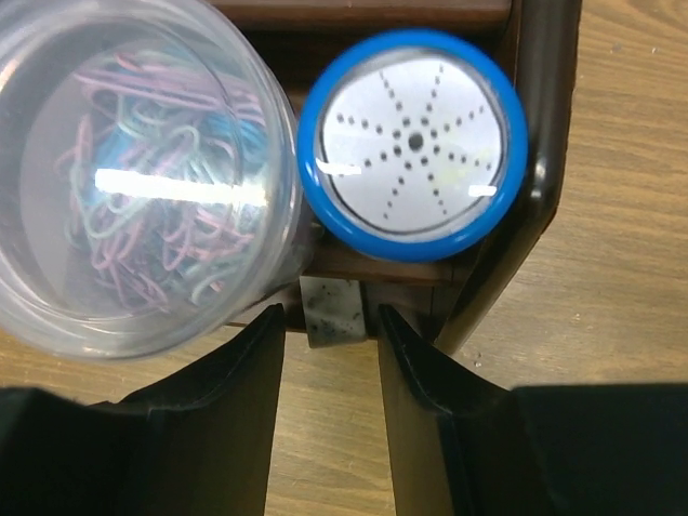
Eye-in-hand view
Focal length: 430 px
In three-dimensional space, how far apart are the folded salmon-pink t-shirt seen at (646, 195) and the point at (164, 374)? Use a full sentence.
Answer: There isn't a folded salmon-pink t-shirt in this view.
